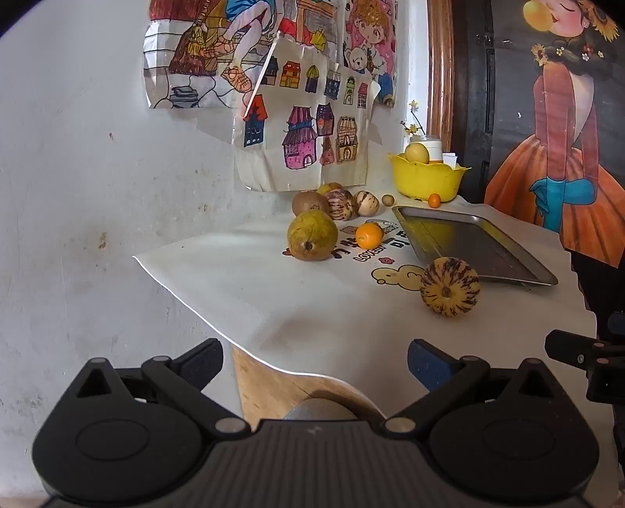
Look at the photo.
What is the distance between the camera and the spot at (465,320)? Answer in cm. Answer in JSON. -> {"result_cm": 22.6}
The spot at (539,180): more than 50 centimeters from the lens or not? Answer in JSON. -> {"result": true}
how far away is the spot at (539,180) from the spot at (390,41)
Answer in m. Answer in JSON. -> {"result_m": 0.643}
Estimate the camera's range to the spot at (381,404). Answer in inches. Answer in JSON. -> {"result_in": 5.9}
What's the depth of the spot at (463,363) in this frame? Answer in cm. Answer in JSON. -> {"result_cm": 8.9}
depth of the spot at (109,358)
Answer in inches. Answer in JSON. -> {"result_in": 12.2}
